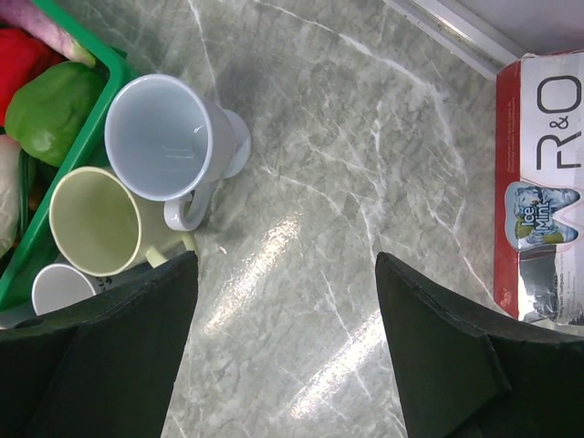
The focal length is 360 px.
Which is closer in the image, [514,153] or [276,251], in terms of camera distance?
[514,153]

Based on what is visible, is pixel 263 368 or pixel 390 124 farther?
pixel 263 368

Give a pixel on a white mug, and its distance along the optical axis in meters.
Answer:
(160,137), 0.275 meters

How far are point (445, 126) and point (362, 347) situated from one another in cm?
20.8

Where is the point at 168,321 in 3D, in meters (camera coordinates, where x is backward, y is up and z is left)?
(-0.115, -0.034, 0.042)

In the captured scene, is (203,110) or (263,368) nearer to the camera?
(203,110)

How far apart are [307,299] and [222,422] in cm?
17.6

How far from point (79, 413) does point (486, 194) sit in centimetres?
29.8

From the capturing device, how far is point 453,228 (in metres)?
0.299

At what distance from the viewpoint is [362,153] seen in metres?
0.308

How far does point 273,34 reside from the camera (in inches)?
12.30

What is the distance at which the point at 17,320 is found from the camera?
0.988 ft

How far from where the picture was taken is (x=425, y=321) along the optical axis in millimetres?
90

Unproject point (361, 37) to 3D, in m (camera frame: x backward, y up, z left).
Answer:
(-0.295, 0.148, -0.052)

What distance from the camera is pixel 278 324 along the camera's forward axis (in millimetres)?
351

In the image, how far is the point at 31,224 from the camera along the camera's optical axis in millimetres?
328

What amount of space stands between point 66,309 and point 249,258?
261mm

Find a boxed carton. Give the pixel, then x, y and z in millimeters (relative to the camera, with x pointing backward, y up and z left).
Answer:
(543, 182), at (-242, 23, -166)

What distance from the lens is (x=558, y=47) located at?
0.269m
